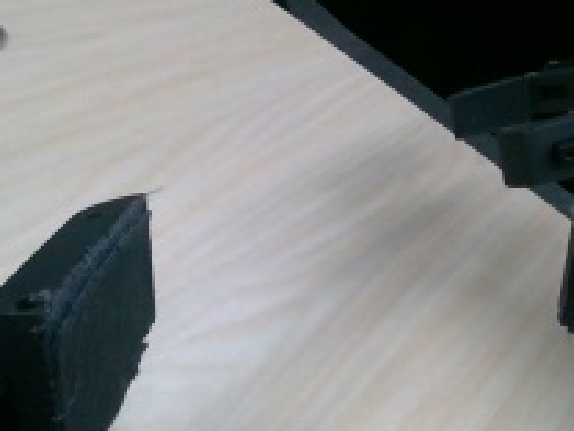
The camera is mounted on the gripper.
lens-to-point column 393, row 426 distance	277 millimetres
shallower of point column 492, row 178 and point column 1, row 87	point column 1, row 87
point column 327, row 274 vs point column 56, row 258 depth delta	265 millimetres
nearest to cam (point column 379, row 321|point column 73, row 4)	point column 379, row 321
